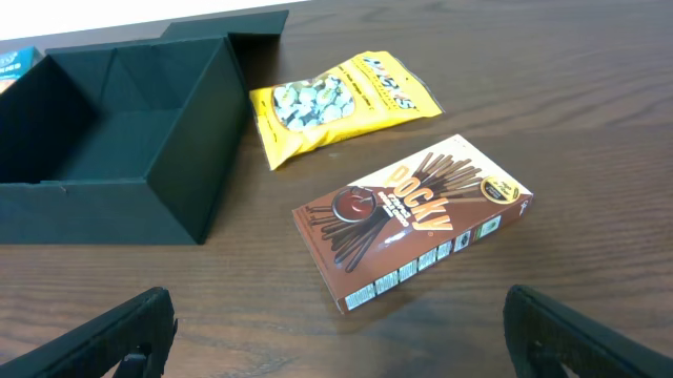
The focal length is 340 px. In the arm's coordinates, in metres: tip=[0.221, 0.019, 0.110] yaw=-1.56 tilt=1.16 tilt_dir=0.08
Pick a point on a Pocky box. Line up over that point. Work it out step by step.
Pocky box: pixel (414, 214)
Going straight down, the gripper lands: below the image
Error right in the image ≈ 0.039 m
Error up in the image ≈ 0.101 m
Image right, in the arm's axes = (cos(yaw), sin(yaw)) = (cos(-1.56), sin(-1.56)) = (0.011, -1.000)
Image up, in the arm's axes = (-sin(yaw), cos(yaw)) = (1.000, 0.011)
Move = error right × image right + error up × image up = 0.039 × (0.011, -1.000) + 0.101 × (1.000, 0.011) = (0.101, -0.038) m
Target = tip + move = (0.221, 0.019) + (0.101, -0.038) = (0.322, -0.019) m
Distance to move = √(0.101² + (-0.038)²) = 0.108 m
Lined up already (within 0.02 m)? 0.108 ≥ 0.02, so no
